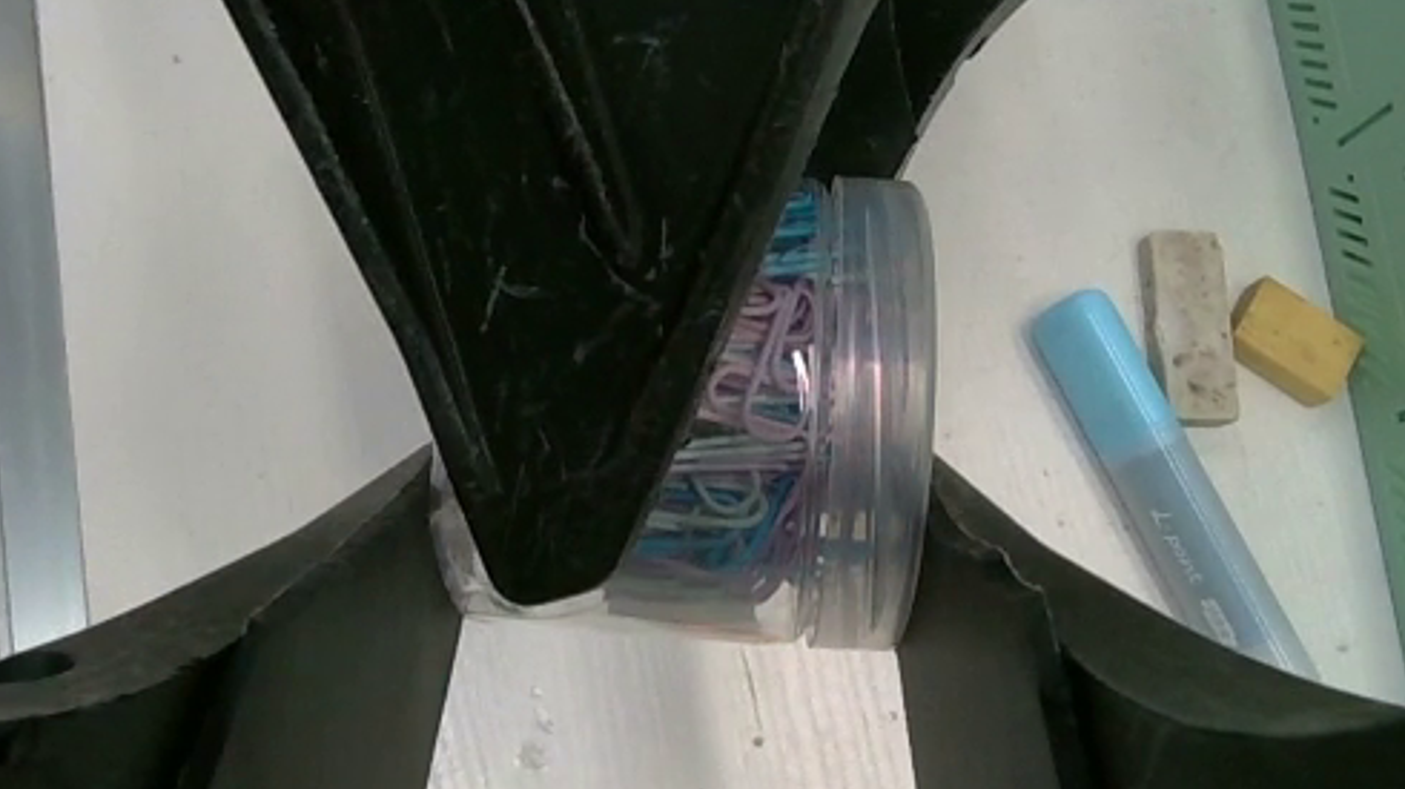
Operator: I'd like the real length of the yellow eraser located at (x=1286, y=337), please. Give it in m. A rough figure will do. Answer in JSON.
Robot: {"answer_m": 0.03}
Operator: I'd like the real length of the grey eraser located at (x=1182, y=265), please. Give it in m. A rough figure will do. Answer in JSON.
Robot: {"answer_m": 0.05}
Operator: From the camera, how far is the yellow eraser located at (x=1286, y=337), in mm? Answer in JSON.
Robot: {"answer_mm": 306}
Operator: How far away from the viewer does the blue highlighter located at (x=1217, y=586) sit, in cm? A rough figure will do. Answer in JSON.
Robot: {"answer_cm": 28}
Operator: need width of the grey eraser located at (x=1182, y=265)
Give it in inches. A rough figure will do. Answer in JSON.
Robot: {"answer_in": 1}
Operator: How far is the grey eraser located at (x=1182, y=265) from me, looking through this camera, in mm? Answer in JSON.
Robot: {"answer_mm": 312}
